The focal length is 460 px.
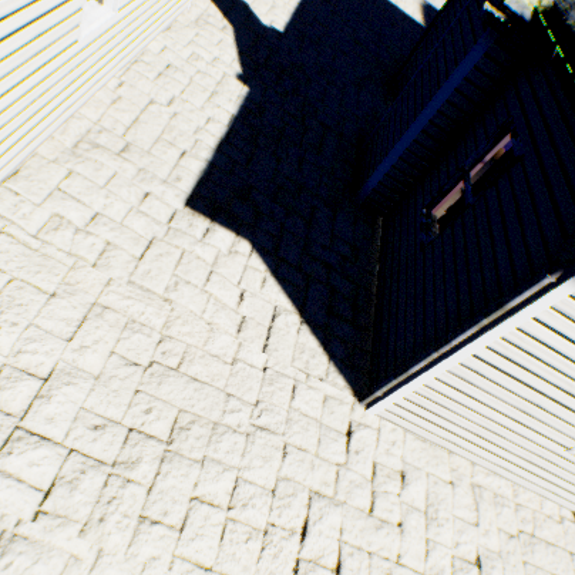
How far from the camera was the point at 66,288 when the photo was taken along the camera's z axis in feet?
14.7

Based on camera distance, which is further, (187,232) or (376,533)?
(187,232)

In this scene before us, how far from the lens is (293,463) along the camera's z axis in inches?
179

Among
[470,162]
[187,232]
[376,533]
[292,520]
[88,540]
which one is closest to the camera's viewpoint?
[88,540]

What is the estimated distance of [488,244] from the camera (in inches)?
200

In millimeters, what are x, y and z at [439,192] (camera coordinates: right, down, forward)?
(2120, -1273, 6881)

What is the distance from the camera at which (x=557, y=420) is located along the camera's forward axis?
4.98m

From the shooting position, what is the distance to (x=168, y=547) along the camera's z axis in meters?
3.46

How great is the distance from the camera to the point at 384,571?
4.29 metres

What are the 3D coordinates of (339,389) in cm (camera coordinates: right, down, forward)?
(62, 127, 549)

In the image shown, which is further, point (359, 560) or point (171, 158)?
point (171, 158)

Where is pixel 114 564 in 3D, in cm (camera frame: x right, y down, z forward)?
(-135, 216, 319)

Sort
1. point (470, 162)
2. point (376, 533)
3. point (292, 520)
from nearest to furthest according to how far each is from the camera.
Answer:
point (292, 520) < point (376, 533) < point (470, 162)

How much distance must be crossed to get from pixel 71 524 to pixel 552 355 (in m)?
4.45

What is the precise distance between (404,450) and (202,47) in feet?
25.7

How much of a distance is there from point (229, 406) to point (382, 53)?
12.5 metres

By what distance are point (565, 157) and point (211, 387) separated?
4080 mm

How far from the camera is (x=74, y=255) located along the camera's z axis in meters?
4.79

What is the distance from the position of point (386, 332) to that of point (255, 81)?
5.72 m

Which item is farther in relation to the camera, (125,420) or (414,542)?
(414,542)

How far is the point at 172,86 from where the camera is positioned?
25.3ft

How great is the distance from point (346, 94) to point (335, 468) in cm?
880

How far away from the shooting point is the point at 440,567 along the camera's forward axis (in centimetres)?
464
